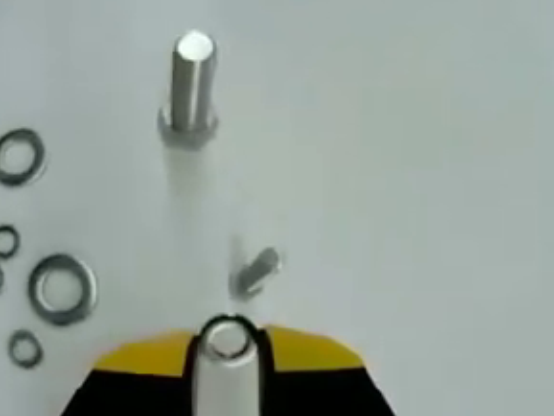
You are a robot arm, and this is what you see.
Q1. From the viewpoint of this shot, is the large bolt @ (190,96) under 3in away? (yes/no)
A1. no

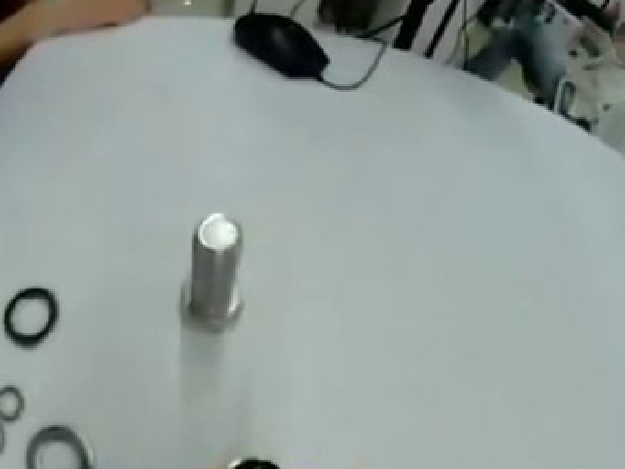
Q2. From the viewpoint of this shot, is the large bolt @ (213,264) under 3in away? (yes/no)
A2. no

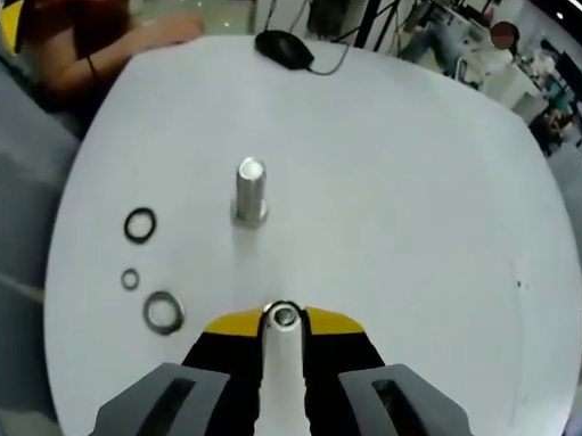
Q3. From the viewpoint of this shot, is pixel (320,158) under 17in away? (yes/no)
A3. yes

